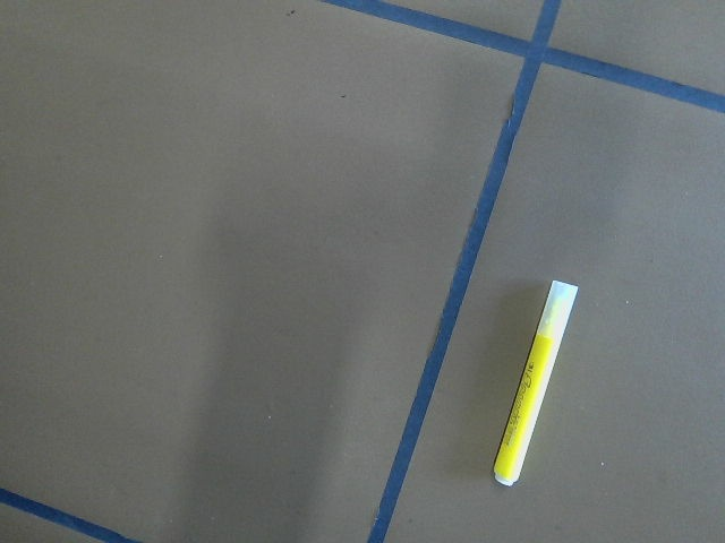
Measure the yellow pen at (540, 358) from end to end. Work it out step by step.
Physical size ~ 13.3 cm
Endpoints: (501, 484), (565, 282)
Size in the image = sqrt((565 - 501)**2 + (484 - 282)**2) = 212 px
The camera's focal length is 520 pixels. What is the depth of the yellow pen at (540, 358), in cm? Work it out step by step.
Depth = focal length * physical size / size in the image = 520 * 13.3 / 212 = 32.6 cm
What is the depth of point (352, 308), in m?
0.345
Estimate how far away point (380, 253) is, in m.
0.343
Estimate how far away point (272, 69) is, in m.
0.346
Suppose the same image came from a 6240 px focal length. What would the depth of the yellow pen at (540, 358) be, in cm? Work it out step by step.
Depth = focal length * physical size / size in the image = 6240 * 13.3 / 212 = 391.5 cm
